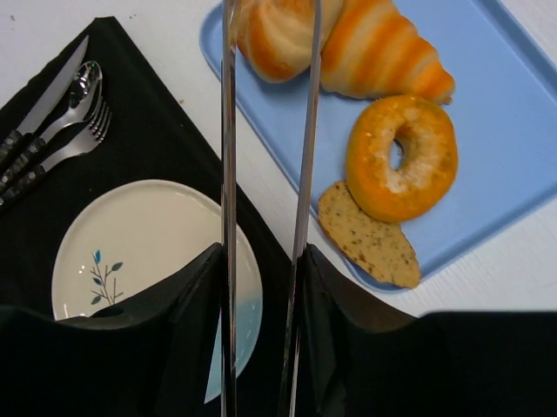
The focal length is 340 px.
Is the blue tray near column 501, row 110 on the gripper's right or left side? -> Easy: right.
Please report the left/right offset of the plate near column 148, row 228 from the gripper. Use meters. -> Around 0.115 m left.
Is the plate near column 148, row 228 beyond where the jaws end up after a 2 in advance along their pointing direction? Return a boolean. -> true
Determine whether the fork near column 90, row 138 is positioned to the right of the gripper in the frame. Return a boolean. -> false
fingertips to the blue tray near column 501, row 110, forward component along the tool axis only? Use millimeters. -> 160 mm more.
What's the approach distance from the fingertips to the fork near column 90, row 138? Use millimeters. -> About 183 mm, forward only.
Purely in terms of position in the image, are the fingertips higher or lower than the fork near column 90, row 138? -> The fingertips are lower in the image.
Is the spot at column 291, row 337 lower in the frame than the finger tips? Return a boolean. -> True.
